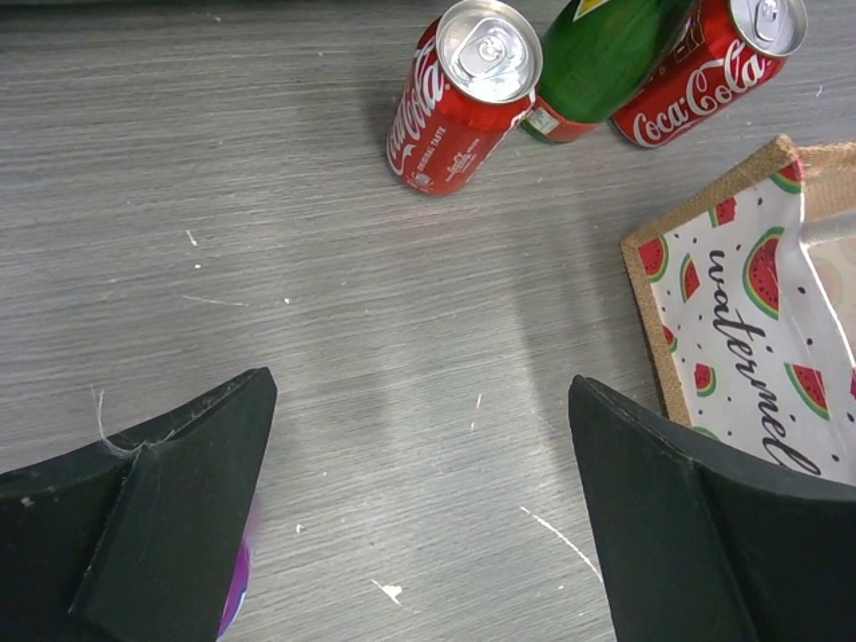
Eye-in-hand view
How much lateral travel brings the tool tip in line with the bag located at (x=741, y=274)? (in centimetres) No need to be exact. right by 17 cm
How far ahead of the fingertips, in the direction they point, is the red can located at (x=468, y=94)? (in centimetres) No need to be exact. 15 cm
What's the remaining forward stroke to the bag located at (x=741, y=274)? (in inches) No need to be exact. 5 in
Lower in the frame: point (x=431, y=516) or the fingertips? point (x=431, y=516)
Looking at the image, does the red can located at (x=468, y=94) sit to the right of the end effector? yep
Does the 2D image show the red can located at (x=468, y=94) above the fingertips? yep
